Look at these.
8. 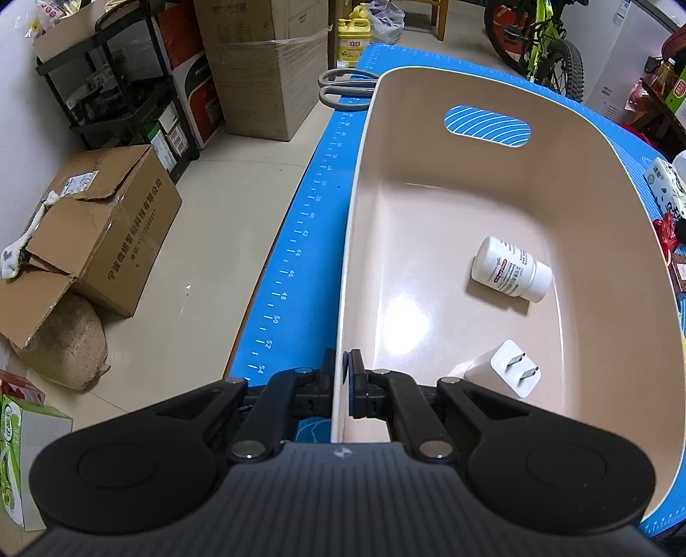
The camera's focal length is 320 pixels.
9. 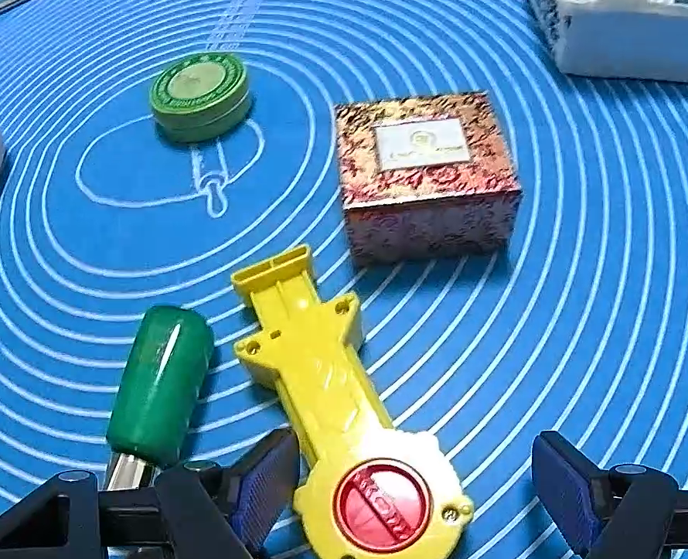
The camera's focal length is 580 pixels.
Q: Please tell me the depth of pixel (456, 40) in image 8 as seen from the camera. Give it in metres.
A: ~1.457 m
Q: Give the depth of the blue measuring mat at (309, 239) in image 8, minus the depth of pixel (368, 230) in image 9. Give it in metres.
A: 0.071 m
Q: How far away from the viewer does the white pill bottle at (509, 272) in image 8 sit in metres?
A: ~0.219 m
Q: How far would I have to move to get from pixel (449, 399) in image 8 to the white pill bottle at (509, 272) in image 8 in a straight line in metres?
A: ~0.172 m
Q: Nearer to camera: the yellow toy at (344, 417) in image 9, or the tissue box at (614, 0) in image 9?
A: the yellow toy
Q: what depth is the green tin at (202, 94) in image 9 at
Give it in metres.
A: ~0.252 m
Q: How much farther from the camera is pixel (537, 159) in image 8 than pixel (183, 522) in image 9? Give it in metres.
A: 0.163 m
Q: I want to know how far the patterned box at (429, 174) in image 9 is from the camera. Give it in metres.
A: ~0.187 m
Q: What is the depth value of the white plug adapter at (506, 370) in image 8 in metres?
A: ~0.170 m
